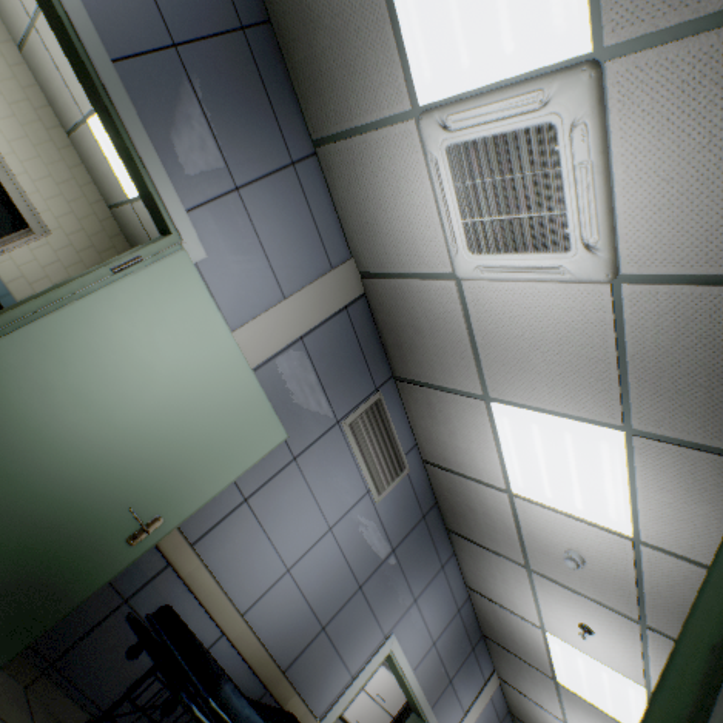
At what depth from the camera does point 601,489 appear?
340 cm

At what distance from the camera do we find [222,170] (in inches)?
125

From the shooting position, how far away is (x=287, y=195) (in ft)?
11.5

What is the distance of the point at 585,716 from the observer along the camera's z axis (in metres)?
5.46

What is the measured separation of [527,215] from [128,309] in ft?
7.35

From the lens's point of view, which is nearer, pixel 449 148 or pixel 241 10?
pixel 449 148

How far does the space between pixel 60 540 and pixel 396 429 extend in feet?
9.21

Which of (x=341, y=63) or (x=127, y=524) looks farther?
(x=341, y=63)

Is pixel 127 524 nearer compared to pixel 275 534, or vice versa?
pixel 127 524

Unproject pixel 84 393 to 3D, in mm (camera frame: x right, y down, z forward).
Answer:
(-1505, 181, 2656)

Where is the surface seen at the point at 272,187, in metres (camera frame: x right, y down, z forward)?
(-0.61, -1.18, 3.41)

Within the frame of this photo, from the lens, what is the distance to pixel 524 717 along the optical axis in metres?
6.79

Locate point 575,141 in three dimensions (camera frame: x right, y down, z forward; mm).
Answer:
(967, -990, 2279)

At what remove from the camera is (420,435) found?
4663mm

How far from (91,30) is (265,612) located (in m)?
3.97

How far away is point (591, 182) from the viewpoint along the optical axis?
234 centimetres

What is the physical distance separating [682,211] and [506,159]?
843 millimetres

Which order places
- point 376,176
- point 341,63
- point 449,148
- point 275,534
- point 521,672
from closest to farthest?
point 449,148, point 341,63, point 376,176, point 275,534, point 521,672

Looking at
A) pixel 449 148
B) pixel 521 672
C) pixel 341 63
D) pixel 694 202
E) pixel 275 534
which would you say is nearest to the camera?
pixel 694 202

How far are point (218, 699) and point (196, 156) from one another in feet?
9.98

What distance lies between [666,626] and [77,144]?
8385 millimetres

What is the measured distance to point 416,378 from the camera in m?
4.20

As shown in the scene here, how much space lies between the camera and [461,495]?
15.5 feet
